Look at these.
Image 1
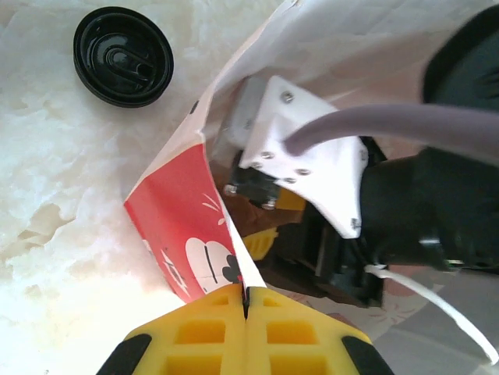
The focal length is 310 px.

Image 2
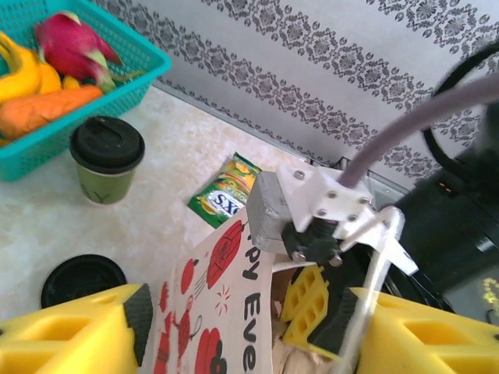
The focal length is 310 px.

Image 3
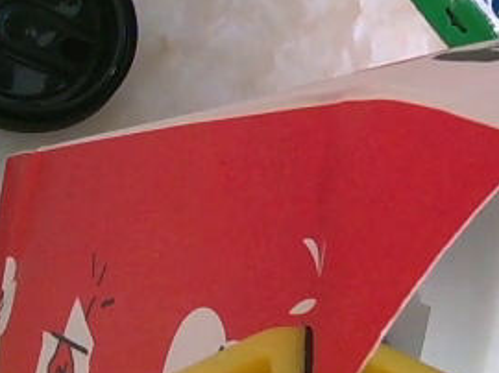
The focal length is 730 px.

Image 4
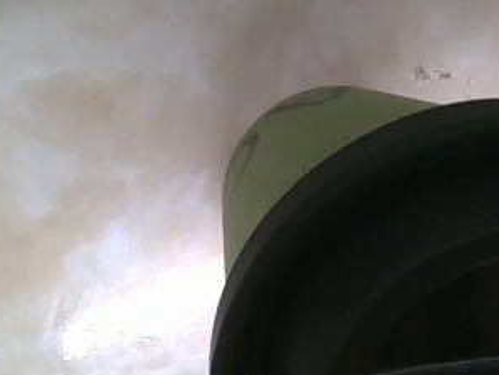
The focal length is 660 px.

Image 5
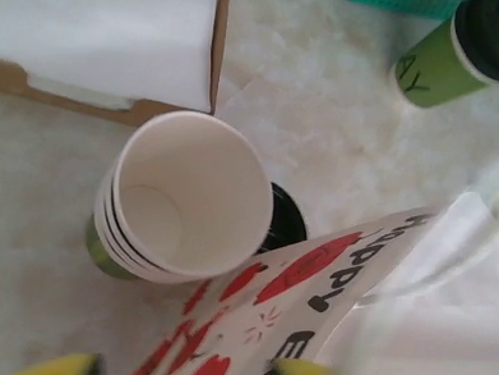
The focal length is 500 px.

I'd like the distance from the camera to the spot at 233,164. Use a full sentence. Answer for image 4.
The camera's distance to the spot at 233,164 comes out to 19.6 cm.
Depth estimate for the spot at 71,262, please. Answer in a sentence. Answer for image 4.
From the lens, the spot at 71,262 is about 20.3 cm away.
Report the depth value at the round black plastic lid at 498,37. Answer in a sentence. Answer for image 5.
The z-distance from the camera to the round black plastic lid at 498,37 is 48.1 cm.
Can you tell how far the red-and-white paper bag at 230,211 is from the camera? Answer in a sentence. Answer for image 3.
Looking through the camera, the red-and-white paper bag at 230,211 is about 11.7 cm away.
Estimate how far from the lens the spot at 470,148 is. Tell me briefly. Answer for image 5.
The spot at 470,148 sits 61.6 cm from the camera.
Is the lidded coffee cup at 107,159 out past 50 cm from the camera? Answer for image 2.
nope
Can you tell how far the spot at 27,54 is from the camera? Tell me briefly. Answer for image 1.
The spot at 27,54 is at a depth of 28.2 cm.
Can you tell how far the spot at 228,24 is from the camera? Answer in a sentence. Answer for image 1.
The estimated depth of the spot at 228,24 from the camera is 38.9 cm.
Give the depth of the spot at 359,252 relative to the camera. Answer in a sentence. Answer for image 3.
Relative to the camera, the spot at 359,252 sits at a depth of 8.2 cm.
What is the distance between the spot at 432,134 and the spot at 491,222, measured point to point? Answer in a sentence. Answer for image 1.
Going straight from the spot at 432,134 to the spot at 491,222 covers 7.2 cm.
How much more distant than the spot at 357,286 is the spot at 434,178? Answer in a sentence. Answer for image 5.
Subtracting the depth of the spot at 357,286 from that of the spot at 434,178 gives 39.3 cm.
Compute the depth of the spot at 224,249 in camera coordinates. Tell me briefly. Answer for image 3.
The scene depth at the spot at 224,249 is 11.7 cm.
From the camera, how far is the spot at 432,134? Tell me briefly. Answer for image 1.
The spot at 432,134 sits 6.7 cm from the camera.
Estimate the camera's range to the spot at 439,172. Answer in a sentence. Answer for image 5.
The range from the camera to the spot at 439,172 is 58.1 cm.
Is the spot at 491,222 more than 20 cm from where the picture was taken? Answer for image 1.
nope
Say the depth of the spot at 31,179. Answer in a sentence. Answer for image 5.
The camera sees the spot at 31,179 at a depth of 37.0 cm.
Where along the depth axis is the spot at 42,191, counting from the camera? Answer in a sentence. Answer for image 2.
The range from the camera to the spot at 42,191 is 43.2 cm.
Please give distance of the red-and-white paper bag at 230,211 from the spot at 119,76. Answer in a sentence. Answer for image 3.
The spot at 119,76 lies at a distance from the red-and-white paper bag at 230,211 of about 22.9 cm.
